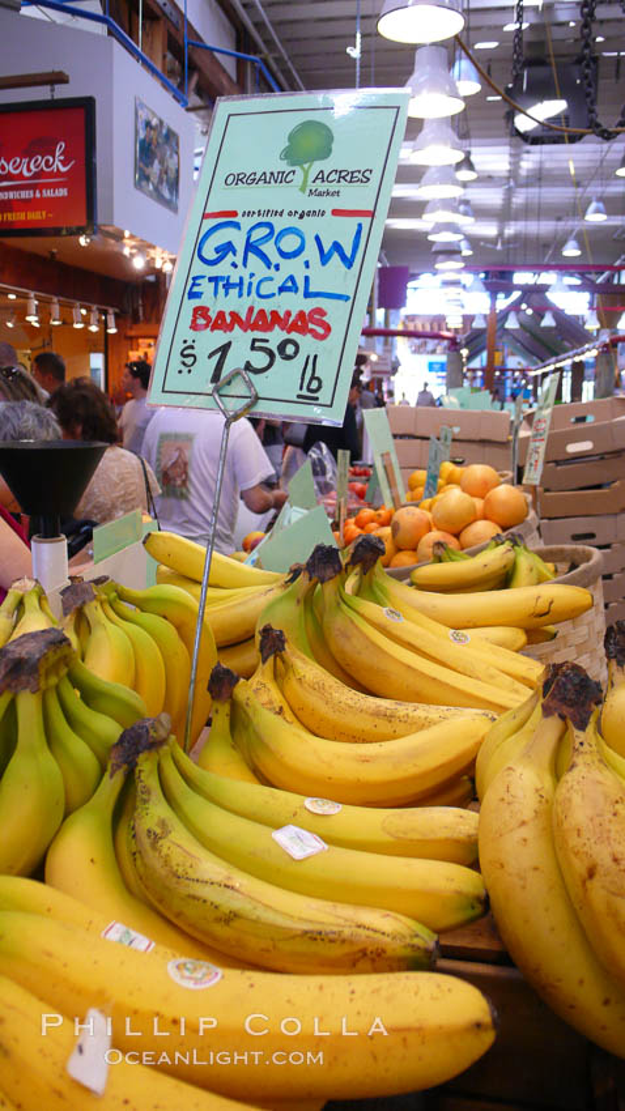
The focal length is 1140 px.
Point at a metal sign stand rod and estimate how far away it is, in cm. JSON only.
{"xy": [213, 526], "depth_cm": 84.4}
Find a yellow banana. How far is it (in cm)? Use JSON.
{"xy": [330, 865], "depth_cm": 68.3}
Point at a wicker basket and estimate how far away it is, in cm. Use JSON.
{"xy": [585, 625], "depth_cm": 113.8}
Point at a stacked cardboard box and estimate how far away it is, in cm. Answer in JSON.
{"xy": [464, 430], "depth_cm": 264.5}
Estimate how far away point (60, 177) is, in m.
2.553
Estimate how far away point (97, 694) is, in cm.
75.7
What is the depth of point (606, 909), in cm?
63.8
